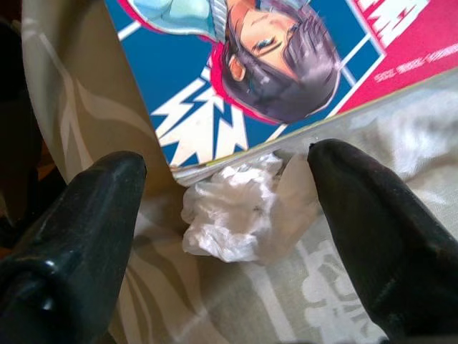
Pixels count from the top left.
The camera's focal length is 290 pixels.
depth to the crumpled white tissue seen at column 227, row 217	3.8 in
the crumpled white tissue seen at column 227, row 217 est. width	1.8 in
